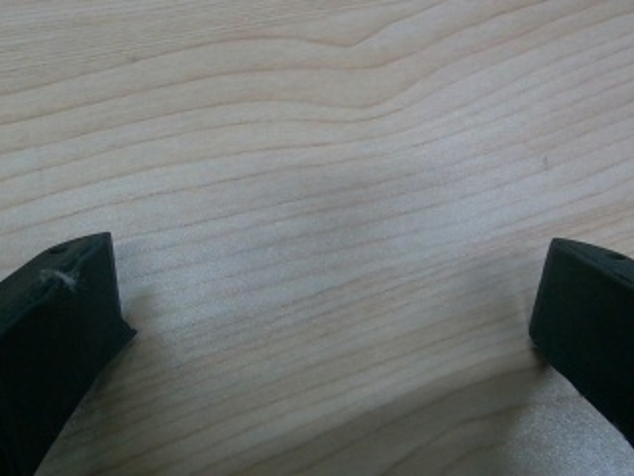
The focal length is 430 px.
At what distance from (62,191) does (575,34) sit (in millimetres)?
163

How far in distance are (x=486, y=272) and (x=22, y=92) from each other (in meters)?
0.137

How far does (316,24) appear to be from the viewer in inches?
5.48

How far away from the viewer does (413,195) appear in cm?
11.4

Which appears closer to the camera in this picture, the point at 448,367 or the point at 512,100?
the point at 448,367

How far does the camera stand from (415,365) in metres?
0.096

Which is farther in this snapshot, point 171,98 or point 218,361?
point 171,98

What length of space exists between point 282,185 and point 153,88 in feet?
0.166

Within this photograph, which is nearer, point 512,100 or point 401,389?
point 401,389

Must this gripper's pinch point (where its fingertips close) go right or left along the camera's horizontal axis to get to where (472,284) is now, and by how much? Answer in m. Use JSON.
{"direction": "right", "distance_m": 0.036}

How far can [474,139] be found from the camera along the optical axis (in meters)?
0.123

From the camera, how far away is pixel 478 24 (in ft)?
0.471

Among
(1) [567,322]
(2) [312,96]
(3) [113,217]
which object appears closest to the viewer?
(1) [567,322]

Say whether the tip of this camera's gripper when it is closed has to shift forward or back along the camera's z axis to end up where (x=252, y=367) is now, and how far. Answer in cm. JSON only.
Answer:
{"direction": "back", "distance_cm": 2.1}

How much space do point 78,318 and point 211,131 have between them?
0.217 ft

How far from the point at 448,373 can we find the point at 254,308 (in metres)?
0.045

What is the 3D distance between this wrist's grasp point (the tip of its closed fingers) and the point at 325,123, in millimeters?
41

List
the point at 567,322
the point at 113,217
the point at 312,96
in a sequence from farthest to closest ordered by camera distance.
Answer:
the point at 312,96 > the point at 113,217 > the point at 567,322

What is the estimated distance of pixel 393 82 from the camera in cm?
13.1

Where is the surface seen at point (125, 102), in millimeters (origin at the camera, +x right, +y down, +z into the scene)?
(-55, -39, 121)

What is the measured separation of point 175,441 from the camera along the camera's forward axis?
0.086 metres

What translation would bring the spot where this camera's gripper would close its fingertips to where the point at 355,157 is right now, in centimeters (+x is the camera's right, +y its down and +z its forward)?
(0.9, -2.9, 0.4)

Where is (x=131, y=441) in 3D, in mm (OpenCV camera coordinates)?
(-38, 42, 85)

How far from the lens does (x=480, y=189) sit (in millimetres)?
116

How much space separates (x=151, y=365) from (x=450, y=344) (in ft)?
0.218

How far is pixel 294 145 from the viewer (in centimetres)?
11.8

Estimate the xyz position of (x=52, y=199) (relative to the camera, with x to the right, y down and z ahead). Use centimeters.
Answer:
(-6.8, -1.0, 10.6)
